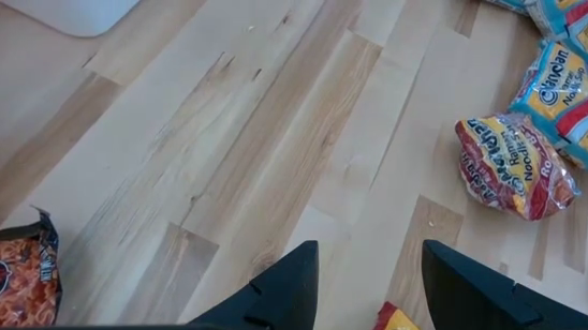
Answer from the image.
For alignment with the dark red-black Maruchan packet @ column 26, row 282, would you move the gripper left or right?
left
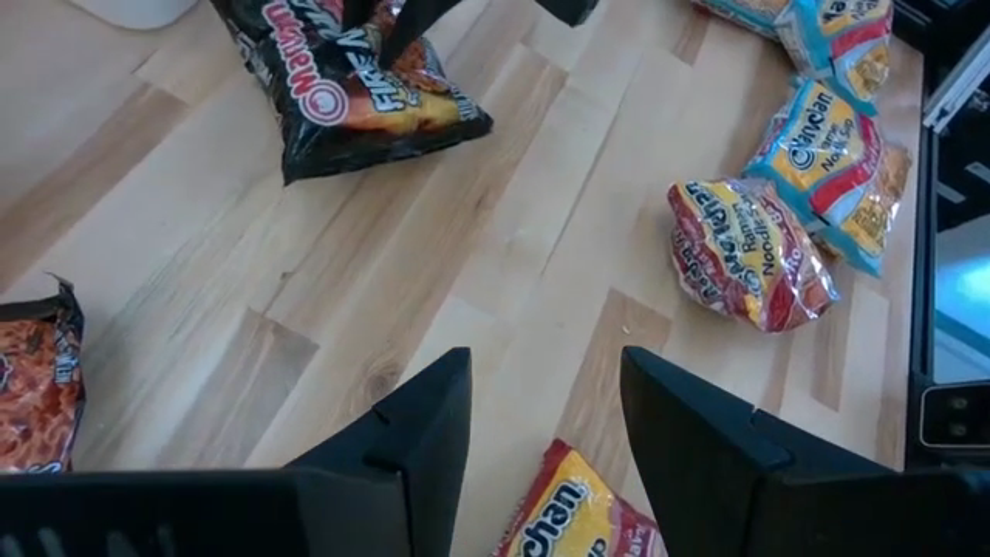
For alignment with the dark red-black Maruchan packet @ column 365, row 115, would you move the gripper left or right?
left
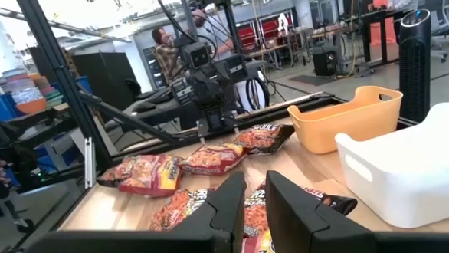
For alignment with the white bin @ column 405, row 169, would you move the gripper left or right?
right
